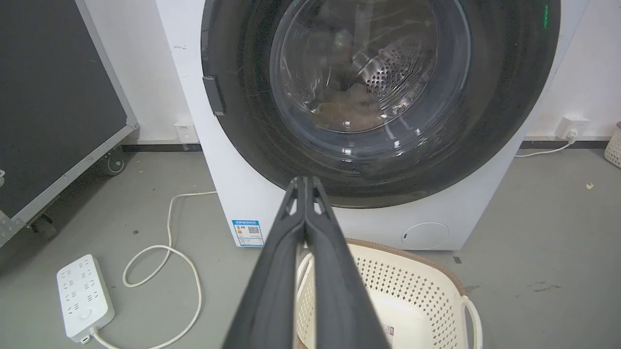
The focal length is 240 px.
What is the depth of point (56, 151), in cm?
73.4
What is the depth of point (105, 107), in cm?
91.1
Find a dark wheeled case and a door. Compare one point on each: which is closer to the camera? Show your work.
Dark wheeled case: at (54, 111), depth ~ 72.0 cm
Door: at (499, 121), depth ~ 34.8 cm
Compare the depths: 34.8 < 72.0
Closer to the camera: door
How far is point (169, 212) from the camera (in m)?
0.838
